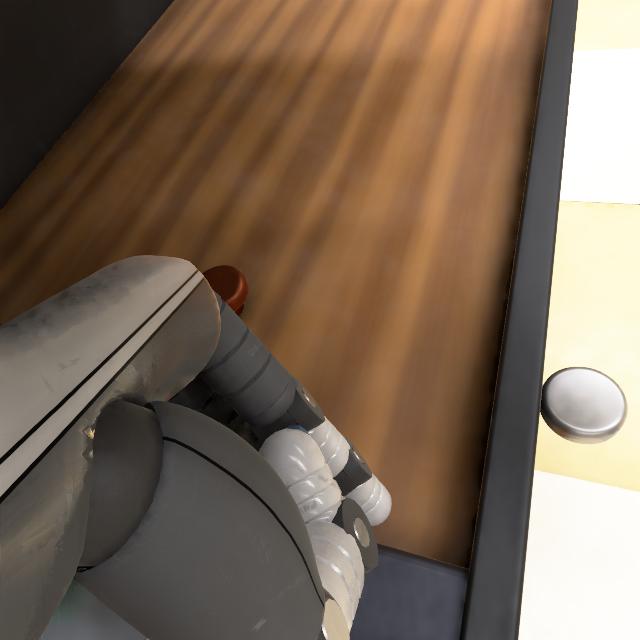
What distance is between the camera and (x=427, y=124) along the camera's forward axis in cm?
44.7

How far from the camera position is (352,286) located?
0.365 meters

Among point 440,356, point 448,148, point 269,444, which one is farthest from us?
point 448,148

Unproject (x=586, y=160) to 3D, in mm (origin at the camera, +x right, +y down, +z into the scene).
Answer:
(818, -490, 1592)

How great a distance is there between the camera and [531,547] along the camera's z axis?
1041 mm

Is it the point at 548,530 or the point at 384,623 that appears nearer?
the point at 384,623

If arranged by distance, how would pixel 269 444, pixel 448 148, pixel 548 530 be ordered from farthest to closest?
pixel 548 530 → pixel 448 148 → pixel 269 444

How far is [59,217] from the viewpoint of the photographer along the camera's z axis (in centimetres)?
48.6

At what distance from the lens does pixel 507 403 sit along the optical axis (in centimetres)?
25.8

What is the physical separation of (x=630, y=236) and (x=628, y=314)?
260 millimetres

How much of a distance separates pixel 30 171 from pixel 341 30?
0.365m

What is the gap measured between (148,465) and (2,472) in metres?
0.026

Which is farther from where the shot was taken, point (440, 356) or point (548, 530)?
point (548, 530)

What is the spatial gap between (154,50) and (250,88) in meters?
0.187

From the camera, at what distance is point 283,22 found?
608 mm

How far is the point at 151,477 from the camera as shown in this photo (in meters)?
0.097

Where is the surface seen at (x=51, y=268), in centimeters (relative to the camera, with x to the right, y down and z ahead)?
(-23.2, -4.4, 44.7)

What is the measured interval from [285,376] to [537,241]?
197 millimetres

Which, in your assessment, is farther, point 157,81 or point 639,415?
point 639,415

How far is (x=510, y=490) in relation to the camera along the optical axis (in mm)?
235

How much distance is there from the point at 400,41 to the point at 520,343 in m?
0.393

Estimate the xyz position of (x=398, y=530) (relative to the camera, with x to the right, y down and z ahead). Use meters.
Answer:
(0.041, 0.109, 0.269)

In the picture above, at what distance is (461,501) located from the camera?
0.886 feet
